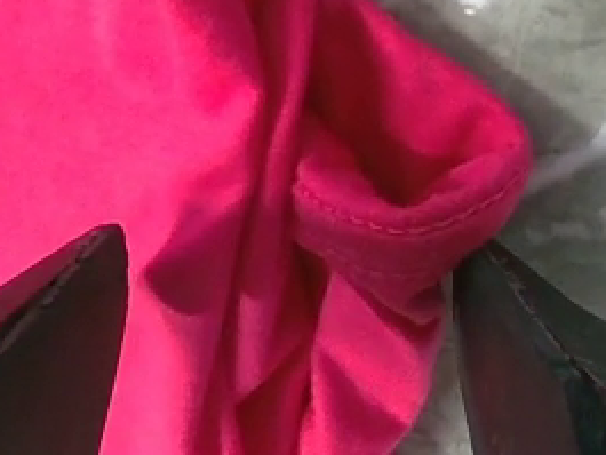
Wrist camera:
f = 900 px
the spot at <83, 24> depth: 0.15 m
far object the spot at <238, 371> vs the spot at <490, 380>: The spot at <238, 371>
range the spot at <65, 444> to the spot at <490, 380>: 0.05 m
the spot at <97, 385> camera depth: 0.13 m
